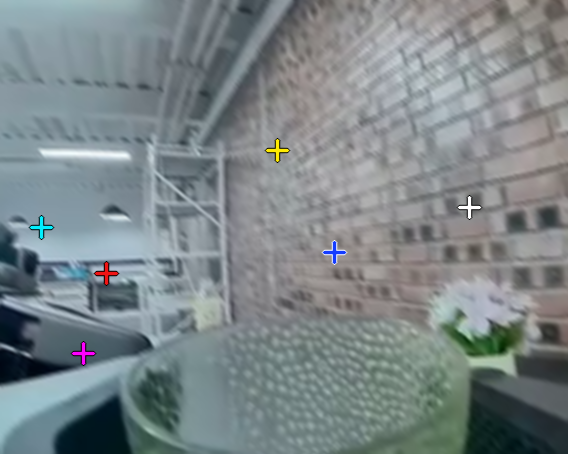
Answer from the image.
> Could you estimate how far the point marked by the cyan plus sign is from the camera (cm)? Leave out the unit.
426
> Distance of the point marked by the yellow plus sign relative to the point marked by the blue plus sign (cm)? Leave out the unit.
74
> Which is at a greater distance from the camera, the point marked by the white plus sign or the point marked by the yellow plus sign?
point marked by the yellow plus sign
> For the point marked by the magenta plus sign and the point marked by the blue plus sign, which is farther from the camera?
point marked by the blue plus sign
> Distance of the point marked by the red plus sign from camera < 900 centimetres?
Yes
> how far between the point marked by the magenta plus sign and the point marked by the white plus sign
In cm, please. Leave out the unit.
79
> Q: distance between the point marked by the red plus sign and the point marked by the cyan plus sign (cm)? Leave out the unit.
125
